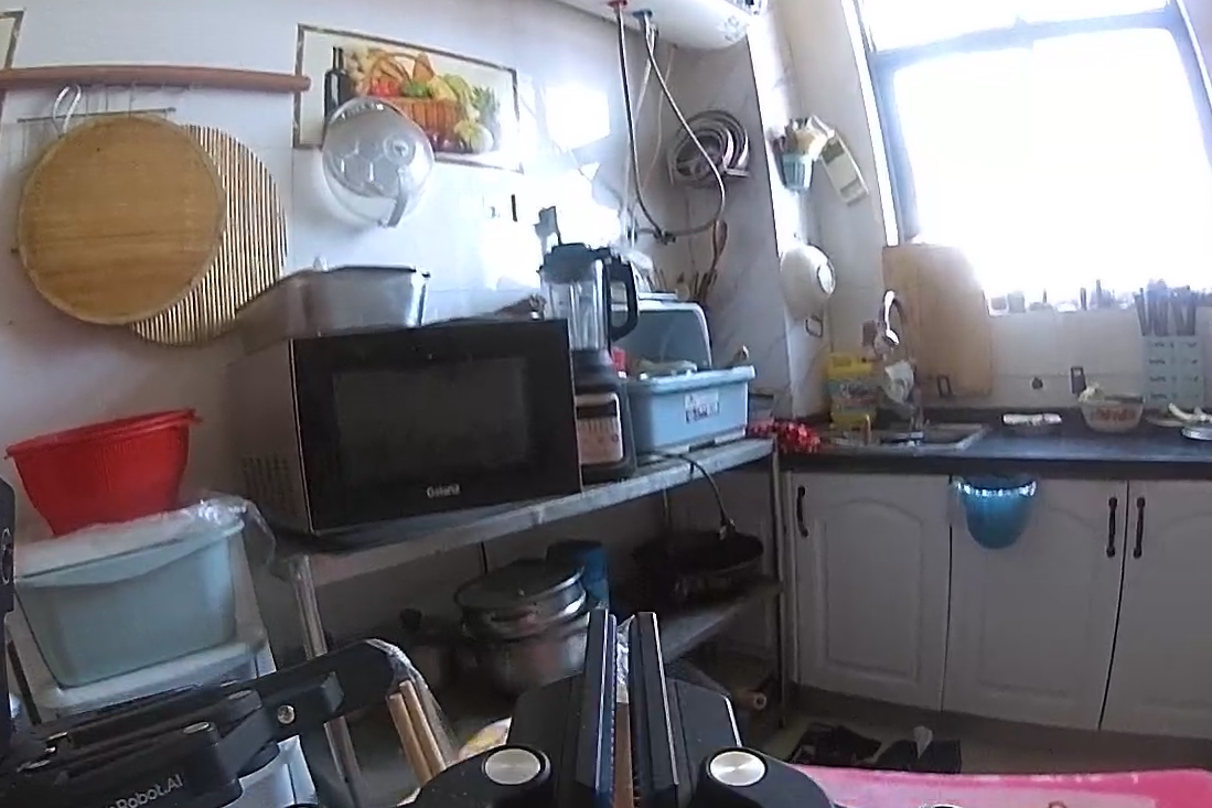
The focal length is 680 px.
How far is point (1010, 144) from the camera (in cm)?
166.0
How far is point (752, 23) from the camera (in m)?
1.77
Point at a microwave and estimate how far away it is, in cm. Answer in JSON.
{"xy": [372, 424], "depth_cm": 85.0}
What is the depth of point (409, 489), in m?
0.88
